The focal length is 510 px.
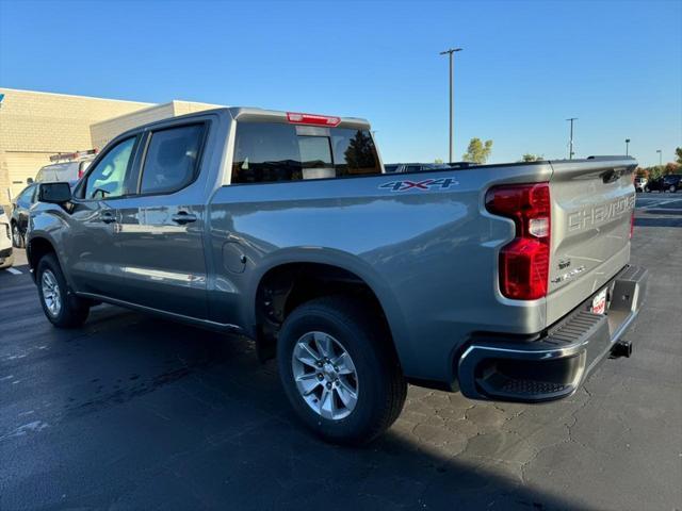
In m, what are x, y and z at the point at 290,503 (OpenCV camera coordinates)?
(-0.25, 1.22, 2.53)

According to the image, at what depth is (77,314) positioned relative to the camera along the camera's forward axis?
5.59 metres

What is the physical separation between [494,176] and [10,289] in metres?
8.84

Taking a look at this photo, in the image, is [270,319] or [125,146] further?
[125,146]

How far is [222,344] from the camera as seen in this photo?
4941 mm

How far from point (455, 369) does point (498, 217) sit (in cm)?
78

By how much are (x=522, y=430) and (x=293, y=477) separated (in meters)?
1.43

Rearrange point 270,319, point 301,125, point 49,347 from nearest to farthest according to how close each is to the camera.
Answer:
point 270,319 → point 301,125 → point 49,347

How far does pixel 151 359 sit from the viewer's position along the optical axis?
4.64 meters

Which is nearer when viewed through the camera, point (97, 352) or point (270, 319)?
point (270, 319)

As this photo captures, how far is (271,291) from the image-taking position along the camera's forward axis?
3398 millimetres

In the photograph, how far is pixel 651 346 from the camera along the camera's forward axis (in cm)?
447

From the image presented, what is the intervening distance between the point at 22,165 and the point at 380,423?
3384 centimetres

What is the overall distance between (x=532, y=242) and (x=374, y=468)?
150cm

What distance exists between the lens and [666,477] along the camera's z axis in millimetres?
2598

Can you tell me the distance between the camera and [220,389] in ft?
12.8

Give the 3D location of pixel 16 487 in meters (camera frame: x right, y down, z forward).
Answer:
(-1.75, 1.25, 2.76)

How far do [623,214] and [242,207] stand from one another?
2.44 m

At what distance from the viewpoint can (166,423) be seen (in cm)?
340

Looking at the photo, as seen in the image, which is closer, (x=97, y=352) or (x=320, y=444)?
(x=320, y=444)

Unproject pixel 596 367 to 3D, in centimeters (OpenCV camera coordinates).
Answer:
(126, 56, 253)

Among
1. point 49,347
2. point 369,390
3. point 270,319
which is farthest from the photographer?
point 49,347

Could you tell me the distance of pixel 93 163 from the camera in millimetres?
4871
